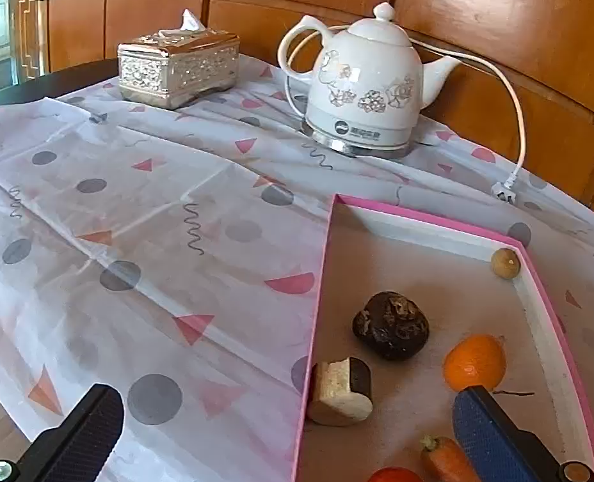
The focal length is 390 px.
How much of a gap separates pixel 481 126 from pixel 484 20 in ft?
0.540

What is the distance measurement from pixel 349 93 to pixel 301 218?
0.190 metres

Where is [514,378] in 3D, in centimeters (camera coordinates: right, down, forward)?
(15.5, 9.4, 23.5)

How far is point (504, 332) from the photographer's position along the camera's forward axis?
0.270 m

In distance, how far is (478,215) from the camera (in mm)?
385

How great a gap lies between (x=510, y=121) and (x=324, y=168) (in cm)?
31.2

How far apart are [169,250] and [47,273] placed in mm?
95

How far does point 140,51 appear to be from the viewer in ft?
1.597

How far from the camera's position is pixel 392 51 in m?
0.423

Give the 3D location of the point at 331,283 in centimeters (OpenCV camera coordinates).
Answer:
(2.5, 3.0, 28.1)

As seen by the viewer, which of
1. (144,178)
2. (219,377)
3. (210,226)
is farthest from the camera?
(144,178)

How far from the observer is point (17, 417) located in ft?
0.599

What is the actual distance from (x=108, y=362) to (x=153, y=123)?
358mm

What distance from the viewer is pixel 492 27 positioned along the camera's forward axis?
1.476 feet

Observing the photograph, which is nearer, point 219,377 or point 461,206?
point 219,377

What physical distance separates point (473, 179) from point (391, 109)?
15.4 centimetres

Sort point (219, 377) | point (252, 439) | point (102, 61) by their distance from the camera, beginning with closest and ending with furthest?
point (252, 439), point (219, 377), point (102, 61)

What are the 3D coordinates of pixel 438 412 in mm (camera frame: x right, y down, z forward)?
(85, 100, 207)

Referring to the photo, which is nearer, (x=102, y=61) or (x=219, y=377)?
(x=219, y=377)

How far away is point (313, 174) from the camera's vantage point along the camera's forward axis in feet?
1.329

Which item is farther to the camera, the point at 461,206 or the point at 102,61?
the point at 102,61

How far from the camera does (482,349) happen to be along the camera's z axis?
0.672ft

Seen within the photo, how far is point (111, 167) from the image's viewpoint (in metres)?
0.378
